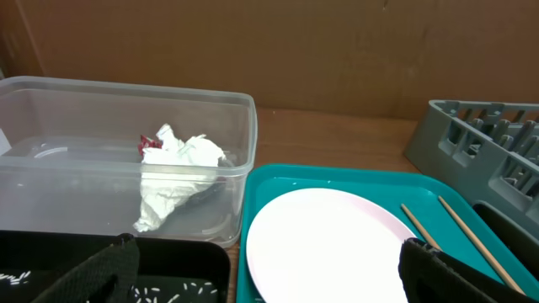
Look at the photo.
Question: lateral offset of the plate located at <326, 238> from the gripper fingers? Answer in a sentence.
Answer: In the left-right direction, the plate located at <326, 238> is displaced from the claw by 6.3 centimetres to the right.

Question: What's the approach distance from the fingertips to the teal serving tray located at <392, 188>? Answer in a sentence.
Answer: In the gripper's forward direction, the gap from the tips to the teal serving tray located at <392, 188> measures 26.7 centimetres.

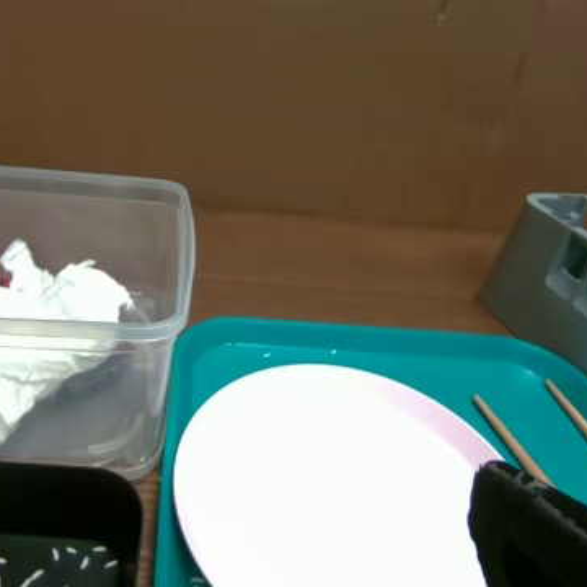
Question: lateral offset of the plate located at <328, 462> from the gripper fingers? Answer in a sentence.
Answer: In the left-right direction, the plate located at <328, 462> is displaced from the claw by 6.3 centimetres to the right.

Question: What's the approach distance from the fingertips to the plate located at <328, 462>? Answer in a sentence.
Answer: In the gripper's forward direction, the gap from the tips to the plate located at <328, 462> measures 16.0 centimetres.

